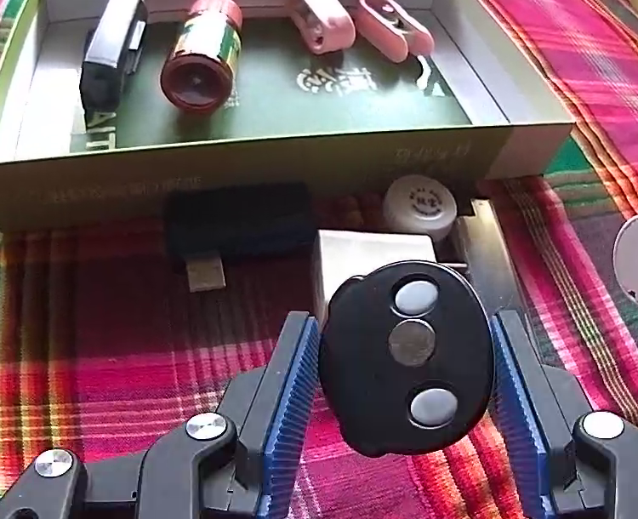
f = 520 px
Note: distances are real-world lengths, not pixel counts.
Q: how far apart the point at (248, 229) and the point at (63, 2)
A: ~18.2 centimetres
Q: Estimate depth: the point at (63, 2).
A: ~23.7 centimetres
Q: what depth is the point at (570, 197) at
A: ~22.7 centimetres
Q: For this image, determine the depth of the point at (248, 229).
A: ~17.7 centimetres
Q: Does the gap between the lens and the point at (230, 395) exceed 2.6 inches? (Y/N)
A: Y
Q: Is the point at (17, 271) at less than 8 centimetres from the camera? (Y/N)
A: N
